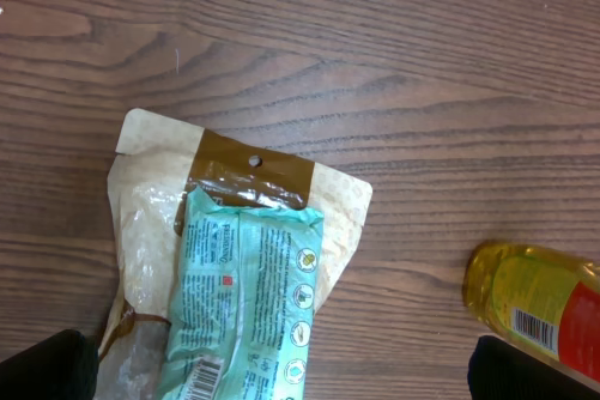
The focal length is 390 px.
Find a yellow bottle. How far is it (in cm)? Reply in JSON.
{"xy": [541, 295], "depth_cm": 22.2}
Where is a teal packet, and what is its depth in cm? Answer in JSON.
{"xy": [232, 379], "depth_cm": 19.8}
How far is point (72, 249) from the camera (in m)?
0.225
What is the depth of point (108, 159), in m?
0.221
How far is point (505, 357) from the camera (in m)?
0.082
